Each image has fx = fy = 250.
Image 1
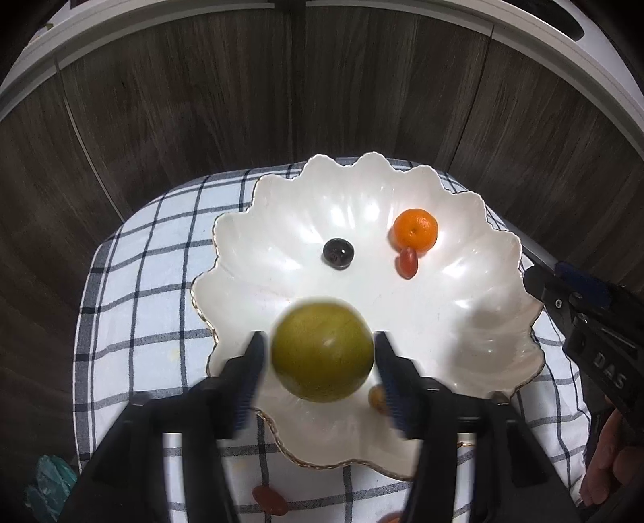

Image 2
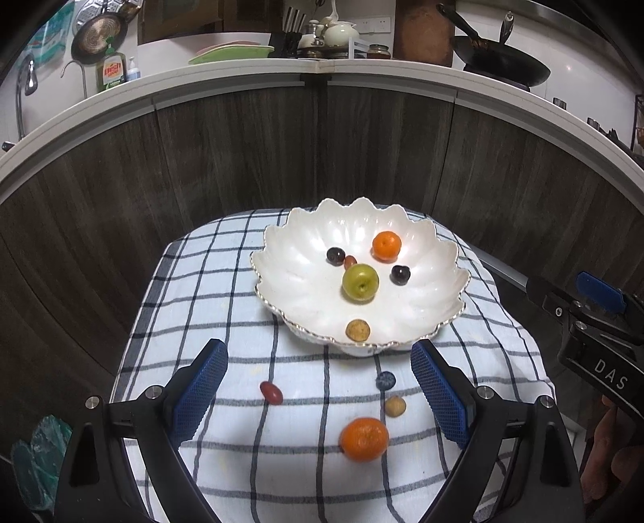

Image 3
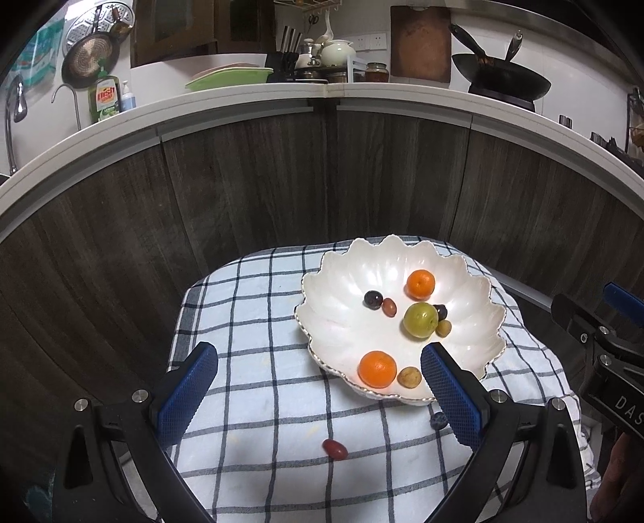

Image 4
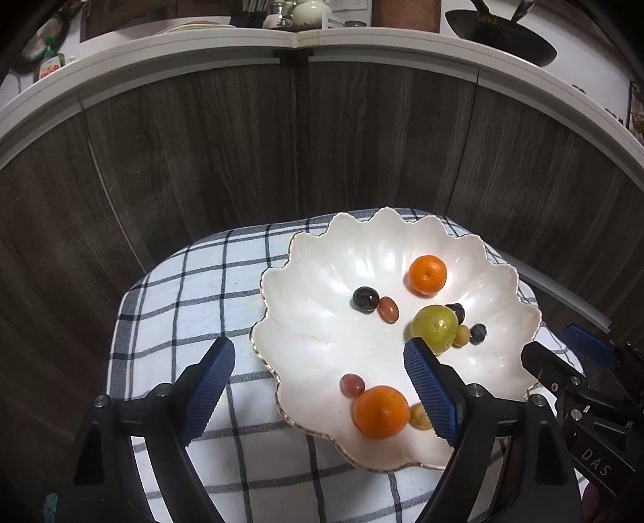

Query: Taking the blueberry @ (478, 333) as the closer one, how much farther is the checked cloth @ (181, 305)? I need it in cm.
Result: 4.3
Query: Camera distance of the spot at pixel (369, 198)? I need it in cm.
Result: 54.5
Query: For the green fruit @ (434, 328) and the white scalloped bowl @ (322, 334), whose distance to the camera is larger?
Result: white scalloped bowl
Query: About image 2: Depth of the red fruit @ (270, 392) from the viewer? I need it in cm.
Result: 23.0
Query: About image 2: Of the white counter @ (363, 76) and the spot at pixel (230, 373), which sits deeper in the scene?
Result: white counter @ (363, 76)
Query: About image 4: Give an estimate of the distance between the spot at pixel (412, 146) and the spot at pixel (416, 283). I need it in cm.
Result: 30.3
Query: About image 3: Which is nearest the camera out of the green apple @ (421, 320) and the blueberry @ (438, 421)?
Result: blueberry
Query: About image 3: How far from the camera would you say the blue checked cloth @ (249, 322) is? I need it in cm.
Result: 36.0
